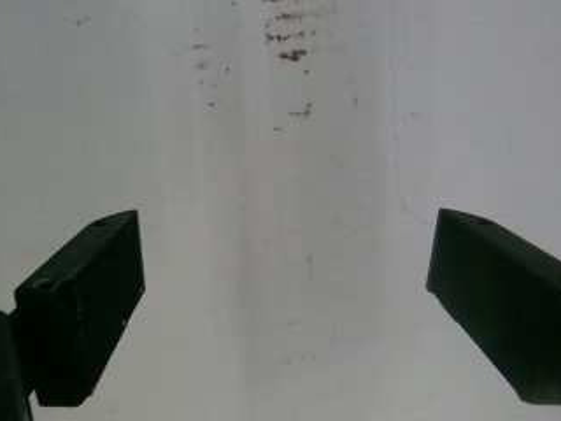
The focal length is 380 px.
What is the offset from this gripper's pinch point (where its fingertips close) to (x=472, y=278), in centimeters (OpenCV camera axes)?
(4.5, 1.0, -1.8)

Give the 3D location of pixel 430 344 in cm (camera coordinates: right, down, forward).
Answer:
(10.6, 9.5, 27.8)

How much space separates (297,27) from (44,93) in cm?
14.7

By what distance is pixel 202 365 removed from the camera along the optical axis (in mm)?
244

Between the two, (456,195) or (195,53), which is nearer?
(195,53)

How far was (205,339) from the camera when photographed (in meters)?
0.242

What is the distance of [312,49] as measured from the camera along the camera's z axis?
0.741ft

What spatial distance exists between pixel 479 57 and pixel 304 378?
23.8cm

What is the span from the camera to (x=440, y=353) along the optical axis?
0.281 m

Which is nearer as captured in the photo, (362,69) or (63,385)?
(63,385)

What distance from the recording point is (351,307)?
25.9 cm

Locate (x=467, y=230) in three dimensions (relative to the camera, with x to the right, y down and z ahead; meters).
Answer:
(0.045, 0.005, 0.096)

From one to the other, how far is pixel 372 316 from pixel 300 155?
121 mm

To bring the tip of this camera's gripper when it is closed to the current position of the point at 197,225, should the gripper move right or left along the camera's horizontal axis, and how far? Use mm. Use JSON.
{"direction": "left", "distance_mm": 51}

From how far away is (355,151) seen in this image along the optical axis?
0.242 metres

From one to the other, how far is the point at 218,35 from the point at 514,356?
0.203 meters

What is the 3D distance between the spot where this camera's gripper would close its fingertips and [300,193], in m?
0.128

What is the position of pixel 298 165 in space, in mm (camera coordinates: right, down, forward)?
(11, -27, 236)

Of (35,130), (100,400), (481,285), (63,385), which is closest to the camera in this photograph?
(63,385)

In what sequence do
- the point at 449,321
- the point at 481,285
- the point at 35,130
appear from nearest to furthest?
the point at 481,285 → the point at 35,130 → the point at 449,321

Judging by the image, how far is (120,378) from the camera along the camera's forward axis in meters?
0.234

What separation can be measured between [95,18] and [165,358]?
20.5 cm

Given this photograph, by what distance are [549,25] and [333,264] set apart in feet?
0.672

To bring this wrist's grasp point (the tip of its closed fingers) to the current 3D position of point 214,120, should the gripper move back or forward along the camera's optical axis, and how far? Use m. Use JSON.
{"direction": "forward", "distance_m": 0.108}

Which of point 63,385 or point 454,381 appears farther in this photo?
point 454,381

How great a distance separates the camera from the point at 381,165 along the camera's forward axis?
0.810ft

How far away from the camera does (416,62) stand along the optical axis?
0.788 feet
